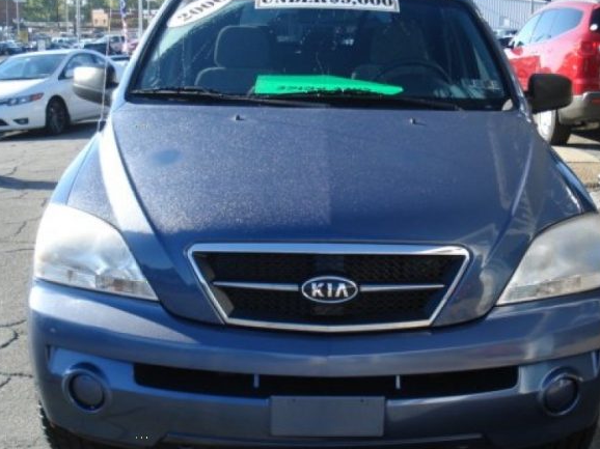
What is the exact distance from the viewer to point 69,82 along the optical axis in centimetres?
1491

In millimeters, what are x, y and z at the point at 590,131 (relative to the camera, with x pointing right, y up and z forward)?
(4163, 1342, 12378)

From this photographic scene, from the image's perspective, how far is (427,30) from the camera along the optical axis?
4.20 m

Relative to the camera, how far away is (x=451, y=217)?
2745 millimetres

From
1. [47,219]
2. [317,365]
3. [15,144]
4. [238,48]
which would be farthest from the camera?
[15,144]

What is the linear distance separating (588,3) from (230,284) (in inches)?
352

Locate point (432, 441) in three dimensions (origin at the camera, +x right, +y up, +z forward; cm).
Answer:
(39, -65, 258)

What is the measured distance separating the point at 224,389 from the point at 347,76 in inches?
72.8

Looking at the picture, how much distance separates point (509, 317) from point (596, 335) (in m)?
0.31

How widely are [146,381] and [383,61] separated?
2053 millimetres

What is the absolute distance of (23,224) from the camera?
23.6ft

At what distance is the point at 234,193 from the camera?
2.86m

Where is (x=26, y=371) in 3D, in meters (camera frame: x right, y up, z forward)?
(-1.26, -0.68, 4.11)

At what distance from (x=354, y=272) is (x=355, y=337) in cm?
20

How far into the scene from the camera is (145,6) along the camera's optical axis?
68.6 m

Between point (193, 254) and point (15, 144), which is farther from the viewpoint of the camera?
point (15, 144)

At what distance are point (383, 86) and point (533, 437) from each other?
1.79 m

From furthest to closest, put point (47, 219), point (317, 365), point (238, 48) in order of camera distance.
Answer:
point (238, 48), point (47, 219), point (317, 365)

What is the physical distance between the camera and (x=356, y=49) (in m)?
4.07

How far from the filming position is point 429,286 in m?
2.64

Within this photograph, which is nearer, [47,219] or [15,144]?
[47,219]

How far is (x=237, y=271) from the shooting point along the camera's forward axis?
265cm

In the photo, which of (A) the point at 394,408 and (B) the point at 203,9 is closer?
(A) the point at 394,408
